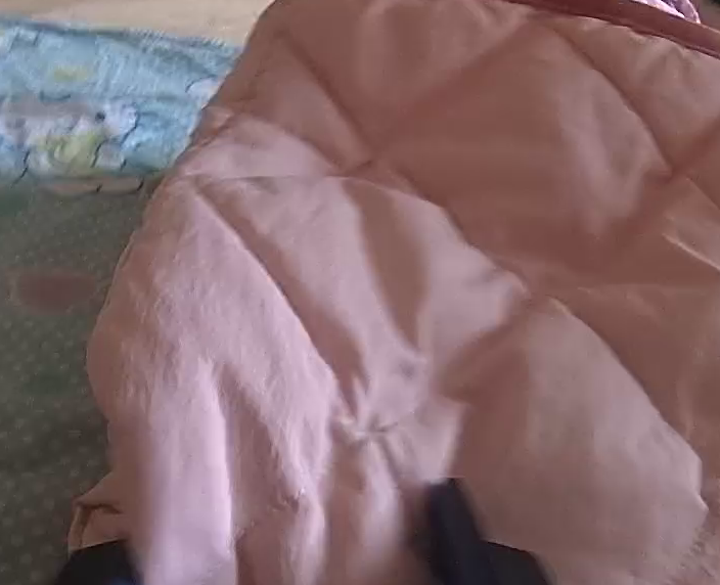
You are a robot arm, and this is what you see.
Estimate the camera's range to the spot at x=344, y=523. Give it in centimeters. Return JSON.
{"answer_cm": 9.7}
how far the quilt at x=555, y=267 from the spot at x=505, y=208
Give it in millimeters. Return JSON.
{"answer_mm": 21}
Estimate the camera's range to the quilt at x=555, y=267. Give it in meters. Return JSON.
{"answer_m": 0.161}
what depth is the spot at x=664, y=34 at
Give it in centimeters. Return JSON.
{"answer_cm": 18.3}
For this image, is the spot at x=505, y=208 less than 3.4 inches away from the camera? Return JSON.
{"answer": false}
